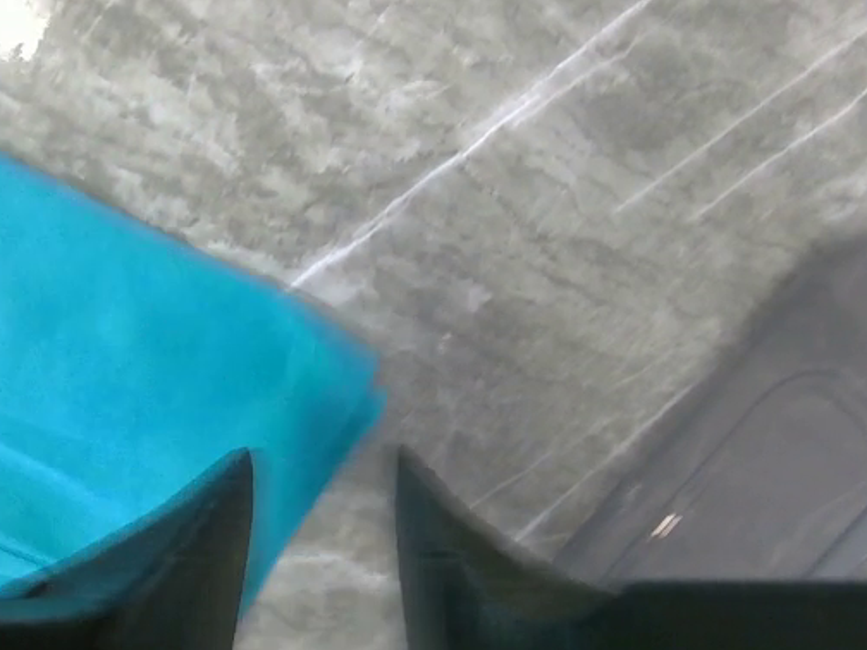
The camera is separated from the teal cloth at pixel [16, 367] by 166 millimeters.
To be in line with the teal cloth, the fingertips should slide 76 millimeters to the left.
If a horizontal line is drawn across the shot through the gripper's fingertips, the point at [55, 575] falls below it.
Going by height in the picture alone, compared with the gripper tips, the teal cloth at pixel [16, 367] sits higher.
